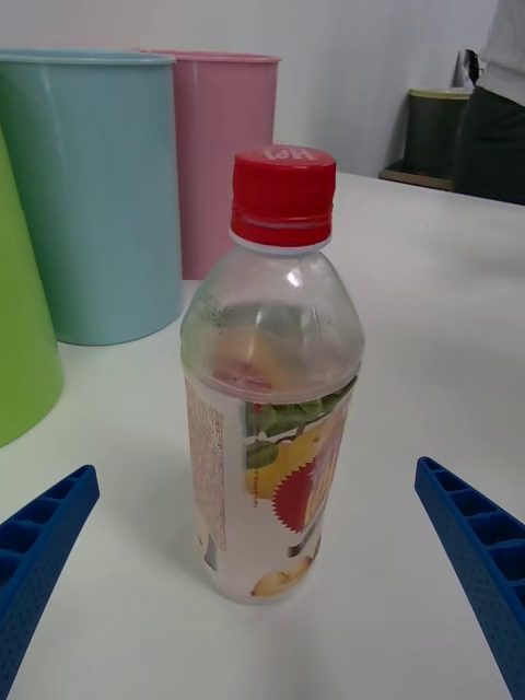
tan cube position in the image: No tan cube in this image
